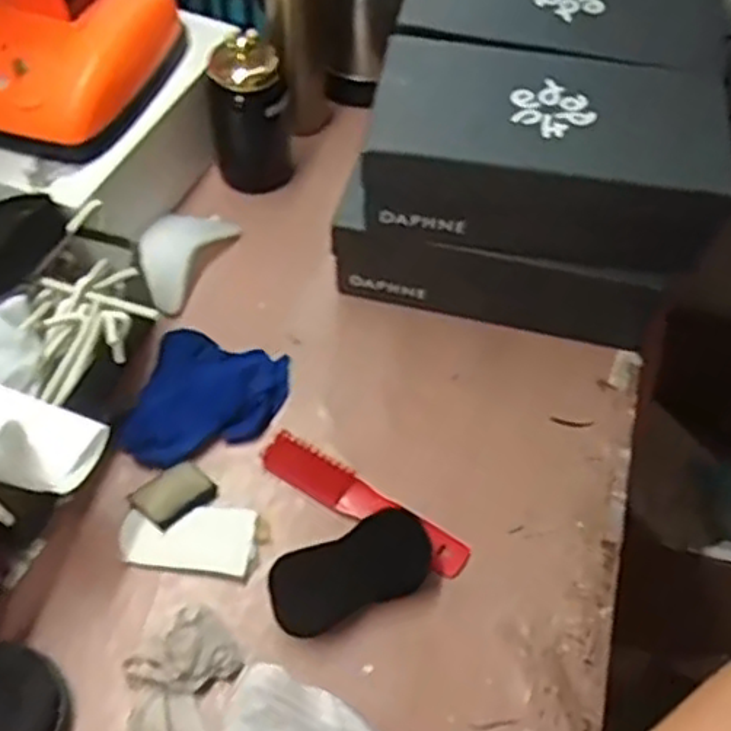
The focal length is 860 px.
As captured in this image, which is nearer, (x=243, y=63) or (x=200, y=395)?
(x=200, y=395)

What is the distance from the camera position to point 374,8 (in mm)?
953

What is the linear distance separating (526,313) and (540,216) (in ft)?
0.40

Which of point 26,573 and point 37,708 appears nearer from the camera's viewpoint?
point 37,708

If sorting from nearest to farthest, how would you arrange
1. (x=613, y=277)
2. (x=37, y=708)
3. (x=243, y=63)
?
(x=37, y=708)
(x=613, y=277)
(x=243, y=63)

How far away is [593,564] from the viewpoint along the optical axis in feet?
2.21

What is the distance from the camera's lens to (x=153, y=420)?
722 millimetres

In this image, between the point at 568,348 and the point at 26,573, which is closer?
the point at 26,573

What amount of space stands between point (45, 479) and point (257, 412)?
20.9 cm

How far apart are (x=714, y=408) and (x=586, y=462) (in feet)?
2.15

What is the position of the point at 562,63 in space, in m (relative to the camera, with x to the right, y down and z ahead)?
(0.172, -0.260, 0.747)

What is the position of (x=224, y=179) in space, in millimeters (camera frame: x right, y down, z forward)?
(-145, -192, 915)

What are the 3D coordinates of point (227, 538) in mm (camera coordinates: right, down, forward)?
(-108, 138, 681)

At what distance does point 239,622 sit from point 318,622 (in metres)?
0.06

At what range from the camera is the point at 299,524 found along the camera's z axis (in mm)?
700

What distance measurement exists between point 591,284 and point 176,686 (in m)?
0.47

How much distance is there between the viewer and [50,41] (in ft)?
2.48

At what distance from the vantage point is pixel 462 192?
0.70m

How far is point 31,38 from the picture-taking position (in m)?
0.76

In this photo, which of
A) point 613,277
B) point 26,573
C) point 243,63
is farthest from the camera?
point 243,63

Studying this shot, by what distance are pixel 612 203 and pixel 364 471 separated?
29.8 cm

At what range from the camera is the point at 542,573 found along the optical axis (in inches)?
26.39

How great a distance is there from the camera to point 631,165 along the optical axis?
67.9 centimetres
